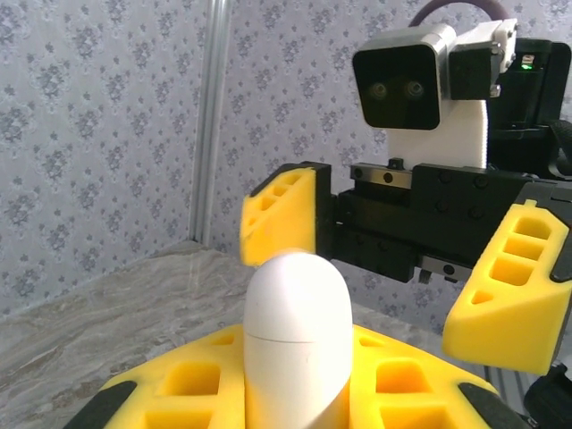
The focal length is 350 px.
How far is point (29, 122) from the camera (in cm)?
52.7
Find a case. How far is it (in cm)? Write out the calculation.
Pixel: (298, 335)
Edge pixels: (243, 340), (352, 340)
Size in pixels = 352 - 243 = 109 px
Physical size ≈ 2.1 cm
Distance = focal length * physical size / size in pixels = 350 * 2.1 / 109 = 6.7 cm
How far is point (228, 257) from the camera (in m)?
0.851
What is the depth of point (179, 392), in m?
0.069
